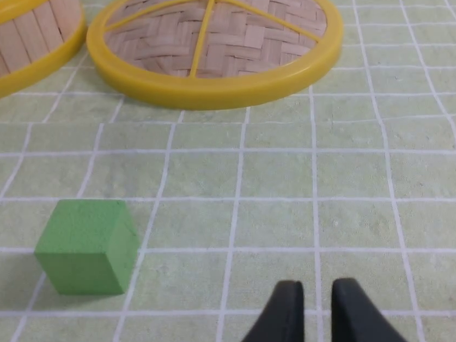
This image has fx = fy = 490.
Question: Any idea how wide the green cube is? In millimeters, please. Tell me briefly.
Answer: About 50 mm across.

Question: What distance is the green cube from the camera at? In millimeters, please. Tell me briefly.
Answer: I'd estimate 228 mm.

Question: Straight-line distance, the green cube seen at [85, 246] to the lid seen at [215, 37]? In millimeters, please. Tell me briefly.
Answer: Best guess: 217 mm.

